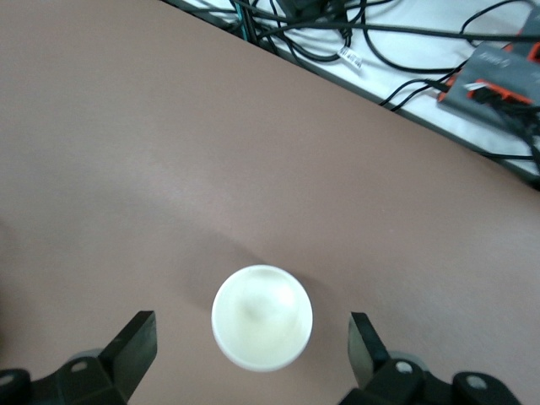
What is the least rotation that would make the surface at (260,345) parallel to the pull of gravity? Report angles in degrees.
57 deg

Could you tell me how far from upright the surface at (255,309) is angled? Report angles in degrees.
80 deg

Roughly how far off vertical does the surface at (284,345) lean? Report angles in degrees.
54 deg

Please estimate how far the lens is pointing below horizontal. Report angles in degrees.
85 deg

